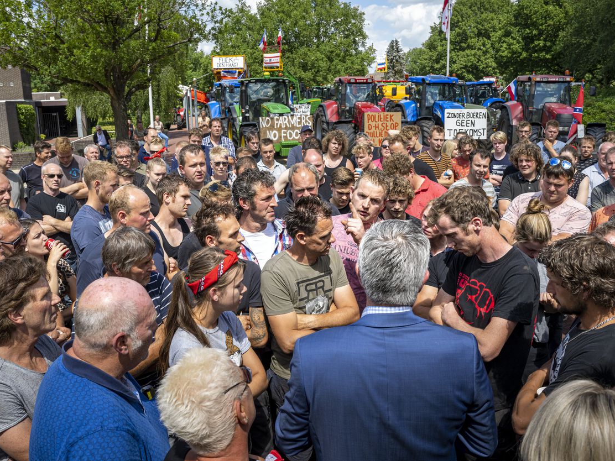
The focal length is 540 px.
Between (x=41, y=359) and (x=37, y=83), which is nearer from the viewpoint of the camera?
(x=41, y=359)

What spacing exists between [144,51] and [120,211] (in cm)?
1347

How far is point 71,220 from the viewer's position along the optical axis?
5.86 m

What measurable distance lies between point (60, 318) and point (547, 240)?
11.0ft

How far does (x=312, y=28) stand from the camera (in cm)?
3904

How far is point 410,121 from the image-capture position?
1599cm

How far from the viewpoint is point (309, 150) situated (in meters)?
6.14

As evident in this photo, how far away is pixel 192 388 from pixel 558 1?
44.8 metres

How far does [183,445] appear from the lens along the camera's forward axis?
2006 mm

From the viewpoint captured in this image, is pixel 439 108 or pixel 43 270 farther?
pixel 439 108

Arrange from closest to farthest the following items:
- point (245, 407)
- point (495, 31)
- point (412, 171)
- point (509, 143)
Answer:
point (245, 407) → point (412, 171) → point (509, 143) → point (495, 31)

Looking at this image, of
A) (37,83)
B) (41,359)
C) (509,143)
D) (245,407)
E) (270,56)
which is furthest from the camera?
(37,83)

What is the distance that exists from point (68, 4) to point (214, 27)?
4.59 metres

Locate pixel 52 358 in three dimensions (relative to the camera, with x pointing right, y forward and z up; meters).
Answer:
(-1.29, 2.75, -0.65)

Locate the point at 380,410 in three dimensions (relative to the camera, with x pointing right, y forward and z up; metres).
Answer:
(0.27, 1.97, -0.67)

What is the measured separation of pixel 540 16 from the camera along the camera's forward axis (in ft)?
125

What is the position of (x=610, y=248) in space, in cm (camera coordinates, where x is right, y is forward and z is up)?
(138, 240, -8)

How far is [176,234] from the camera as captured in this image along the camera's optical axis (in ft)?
15.7

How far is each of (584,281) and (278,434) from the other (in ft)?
4.90

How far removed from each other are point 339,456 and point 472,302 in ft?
4.31

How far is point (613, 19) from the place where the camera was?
27252 mm

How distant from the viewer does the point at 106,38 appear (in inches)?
613

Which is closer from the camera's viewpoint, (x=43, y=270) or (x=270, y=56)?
(x=43, y=270)
